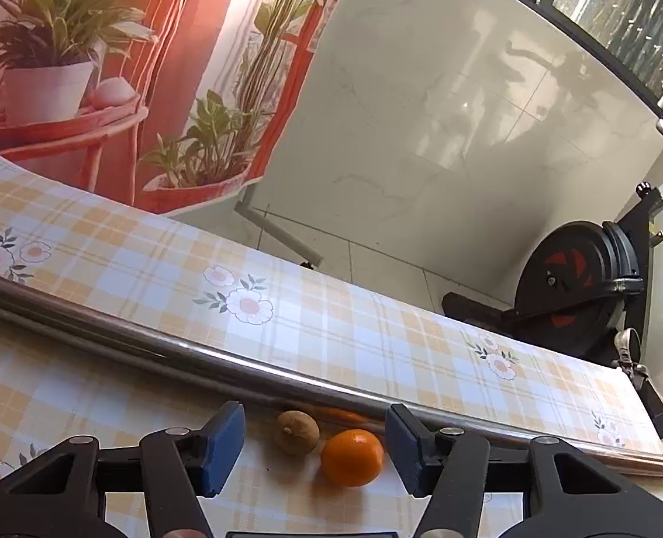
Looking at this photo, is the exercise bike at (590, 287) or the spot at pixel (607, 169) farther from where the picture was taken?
the spot at pixel (607, 169)
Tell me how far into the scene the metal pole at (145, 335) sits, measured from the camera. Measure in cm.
24.2 centimetres
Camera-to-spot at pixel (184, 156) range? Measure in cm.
83.1 centimetres
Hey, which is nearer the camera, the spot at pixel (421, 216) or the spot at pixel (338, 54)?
the spot at pixel (338, 54)
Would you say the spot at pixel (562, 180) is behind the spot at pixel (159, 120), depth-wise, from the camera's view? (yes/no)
yes
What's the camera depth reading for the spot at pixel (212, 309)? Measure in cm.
32.2 centimetres
